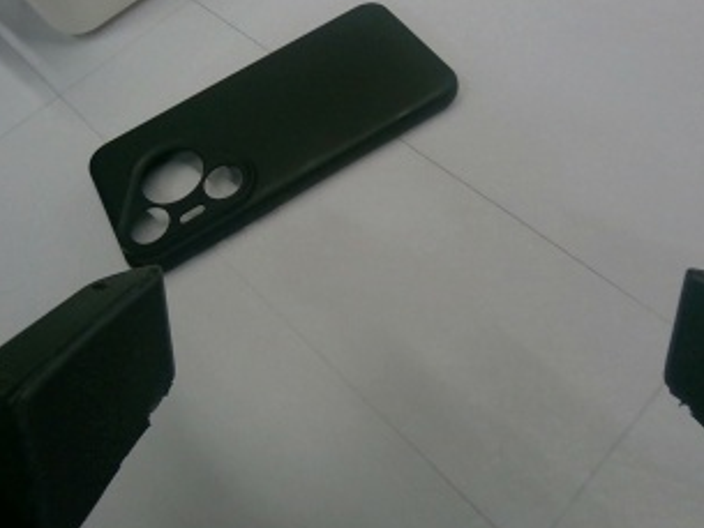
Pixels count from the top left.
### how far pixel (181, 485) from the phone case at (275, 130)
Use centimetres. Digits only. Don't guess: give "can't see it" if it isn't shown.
14.8

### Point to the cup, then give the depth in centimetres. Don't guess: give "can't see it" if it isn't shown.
can't see it

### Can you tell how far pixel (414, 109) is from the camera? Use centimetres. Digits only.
21.8

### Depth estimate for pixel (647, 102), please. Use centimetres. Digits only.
21.2

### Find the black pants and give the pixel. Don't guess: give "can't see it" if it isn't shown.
can't see it

